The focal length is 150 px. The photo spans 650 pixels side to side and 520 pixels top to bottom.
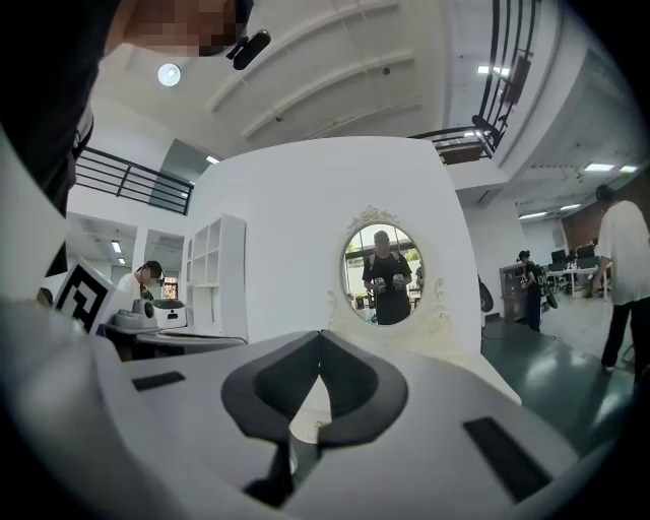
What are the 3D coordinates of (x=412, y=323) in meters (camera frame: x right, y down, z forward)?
(0.441, 0.325, 0.660)

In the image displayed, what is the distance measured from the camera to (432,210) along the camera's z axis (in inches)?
27.07

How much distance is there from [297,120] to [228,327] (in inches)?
207.57

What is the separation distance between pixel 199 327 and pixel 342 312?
1.518m

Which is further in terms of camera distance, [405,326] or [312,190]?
[312,190]

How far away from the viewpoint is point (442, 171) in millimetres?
682

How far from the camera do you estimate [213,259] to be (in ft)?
4.158

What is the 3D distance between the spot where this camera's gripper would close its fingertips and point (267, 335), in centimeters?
119.3

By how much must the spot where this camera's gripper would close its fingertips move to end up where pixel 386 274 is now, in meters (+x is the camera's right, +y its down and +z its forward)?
(0.339, 0.036, 0.665)

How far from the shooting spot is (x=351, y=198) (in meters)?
0.883

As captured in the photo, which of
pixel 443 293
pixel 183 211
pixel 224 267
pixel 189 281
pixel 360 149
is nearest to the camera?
pixel 443 293

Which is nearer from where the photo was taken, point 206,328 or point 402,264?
point 402,264

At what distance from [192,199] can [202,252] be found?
2.080 meters

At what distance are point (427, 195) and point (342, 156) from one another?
0.614 meters

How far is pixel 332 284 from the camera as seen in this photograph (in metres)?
0.881

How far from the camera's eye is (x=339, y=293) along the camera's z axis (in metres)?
0.856

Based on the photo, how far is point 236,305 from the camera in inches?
44.96

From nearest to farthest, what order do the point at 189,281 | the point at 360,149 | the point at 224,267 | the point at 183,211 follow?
the point at 360,149, the point at 224,267, the point at 189,281, the point at 183,211

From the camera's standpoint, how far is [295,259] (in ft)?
3.374

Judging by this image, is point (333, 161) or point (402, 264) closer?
point (402, 264)

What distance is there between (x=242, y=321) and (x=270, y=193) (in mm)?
1130

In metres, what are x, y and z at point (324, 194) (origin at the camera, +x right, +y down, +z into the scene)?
(0.007, -0.422, 0.975)

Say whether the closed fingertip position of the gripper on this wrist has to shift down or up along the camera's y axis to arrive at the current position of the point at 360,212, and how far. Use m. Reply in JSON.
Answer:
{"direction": "up", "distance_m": 0.313}

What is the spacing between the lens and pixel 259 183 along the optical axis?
134.2 cm

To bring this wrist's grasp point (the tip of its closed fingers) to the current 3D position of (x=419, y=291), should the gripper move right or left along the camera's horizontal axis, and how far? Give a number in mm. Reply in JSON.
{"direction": "right", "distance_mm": 483}

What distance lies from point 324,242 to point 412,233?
0.504m

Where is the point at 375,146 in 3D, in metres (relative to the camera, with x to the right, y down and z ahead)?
(0.346, -0.743, 0.864)
